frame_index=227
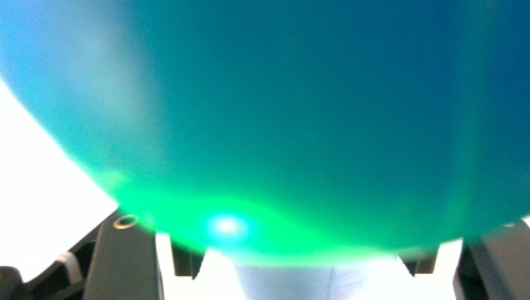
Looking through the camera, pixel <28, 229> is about 17.6 centimeters away.
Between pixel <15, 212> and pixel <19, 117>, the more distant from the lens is pixel <19, 117>.
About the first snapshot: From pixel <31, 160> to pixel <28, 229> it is 6.6 centimeters.
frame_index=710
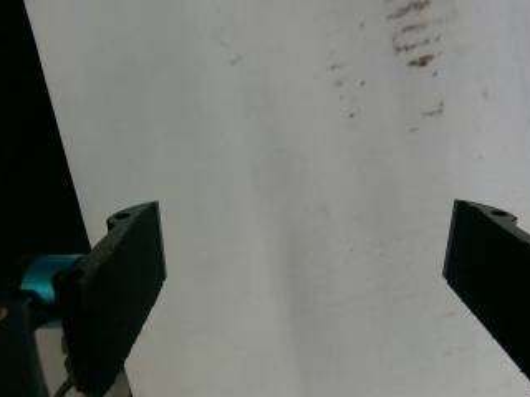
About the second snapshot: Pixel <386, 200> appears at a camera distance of 23.4 centimeters.
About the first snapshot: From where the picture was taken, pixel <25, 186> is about 19.8 centimeters away.
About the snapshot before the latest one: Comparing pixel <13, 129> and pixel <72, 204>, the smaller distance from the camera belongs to pixel <72, 204>.
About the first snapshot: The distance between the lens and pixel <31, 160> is 21.4 centimeters.
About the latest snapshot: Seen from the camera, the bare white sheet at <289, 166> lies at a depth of 23.3 centimeters.
